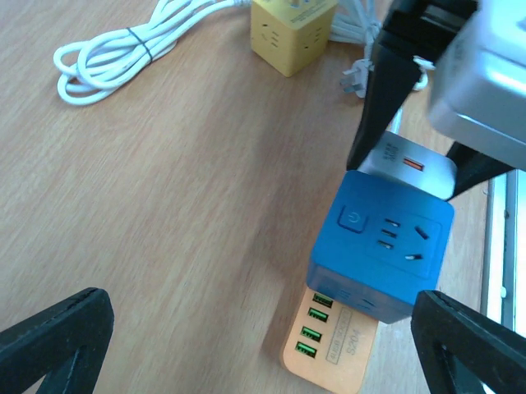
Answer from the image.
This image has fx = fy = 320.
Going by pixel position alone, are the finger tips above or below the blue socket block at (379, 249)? below
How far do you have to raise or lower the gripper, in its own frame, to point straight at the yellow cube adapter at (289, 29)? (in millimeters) up by 80 millimeters
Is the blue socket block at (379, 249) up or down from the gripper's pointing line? down
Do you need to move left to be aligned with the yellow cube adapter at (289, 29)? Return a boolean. false
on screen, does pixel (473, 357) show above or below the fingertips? below
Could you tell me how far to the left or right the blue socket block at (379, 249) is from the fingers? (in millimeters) right by 56 millimeters
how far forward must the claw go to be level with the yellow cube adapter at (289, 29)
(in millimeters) 243 millimeters
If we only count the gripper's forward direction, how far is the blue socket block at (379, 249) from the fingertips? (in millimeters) 59 millimeters
